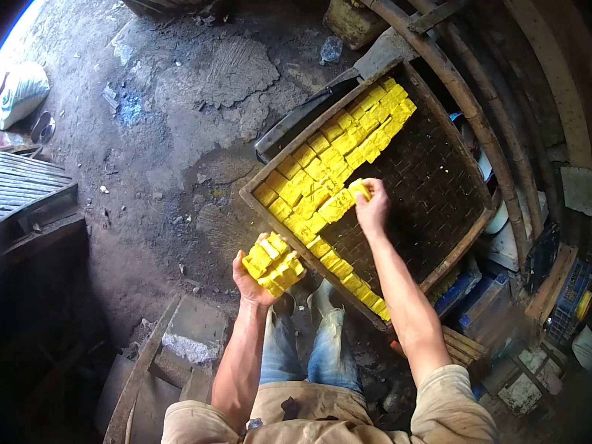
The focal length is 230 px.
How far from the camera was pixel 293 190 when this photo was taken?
53.1 cm

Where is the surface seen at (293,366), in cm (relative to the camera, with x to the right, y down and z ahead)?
(-1.1, 40.5, 55.0)

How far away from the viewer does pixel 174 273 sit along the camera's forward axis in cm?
104.0

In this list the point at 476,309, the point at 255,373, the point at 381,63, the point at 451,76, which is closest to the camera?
the point at 255,373

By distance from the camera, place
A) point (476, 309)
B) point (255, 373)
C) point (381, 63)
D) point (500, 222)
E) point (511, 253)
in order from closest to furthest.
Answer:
point (255, 373), point (381, 63), point (511, 253), point (500, 222), point (476, 309)

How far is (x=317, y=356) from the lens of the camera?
59.2cm

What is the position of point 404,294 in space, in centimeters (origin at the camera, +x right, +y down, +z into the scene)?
(18.8, 12.7, 35.2)

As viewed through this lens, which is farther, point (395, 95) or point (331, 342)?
point (331, 342)

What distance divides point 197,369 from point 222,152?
0.93 meters

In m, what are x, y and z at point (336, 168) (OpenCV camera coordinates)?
(0.094, -0.125, 0.516)

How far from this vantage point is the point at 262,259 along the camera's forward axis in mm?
404

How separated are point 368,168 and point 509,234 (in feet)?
2.92

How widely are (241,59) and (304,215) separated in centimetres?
83.1

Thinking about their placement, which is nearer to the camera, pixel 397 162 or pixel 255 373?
pixel 255 373

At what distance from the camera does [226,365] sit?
0.34 metres

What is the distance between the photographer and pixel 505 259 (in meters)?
0.69

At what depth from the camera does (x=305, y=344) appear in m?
1.25

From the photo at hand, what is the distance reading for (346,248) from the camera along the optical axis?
0.58 metres

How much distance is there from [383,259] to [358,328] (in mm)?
1082

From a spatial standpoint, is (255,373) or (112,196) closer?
(255,373)

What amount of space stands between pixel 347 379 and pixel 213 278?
0.82 meters

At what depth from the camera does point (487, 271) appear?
3.394 ft

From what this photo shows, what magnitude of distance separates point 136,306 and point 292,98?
53.00 inches
